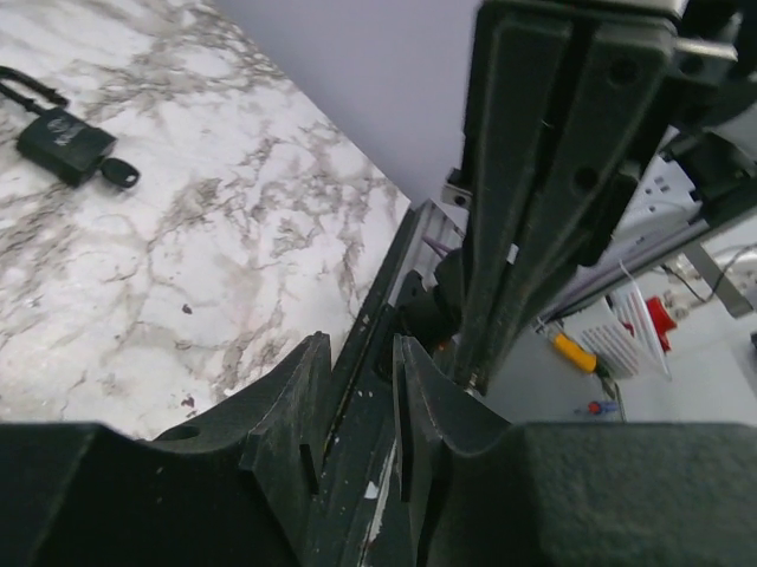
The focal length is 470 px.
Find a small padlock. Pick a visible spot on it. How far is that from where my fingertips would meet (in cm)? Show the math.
Where the fingertips would meet: at (361, 348), depth ≈ 14.9 cm
Small padlock: at (72, 148), depth ≈ 35.3 cm
Forward = object depth − fingertip depth = 35.3 − 14.9 = 20.4 cm
Right of the fingertips ≈ -23.2 cm
Down from the fingertips ≈ -12.8 cm
Straight-line distance = √(forward² + right² + down²) = √(20.4² + (-23.2)² + (-12.8)²) = 33.4 cm
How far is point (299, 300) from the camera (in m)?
0.476
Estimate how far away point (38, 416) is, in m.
0.273
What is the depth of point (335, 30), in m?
0.683
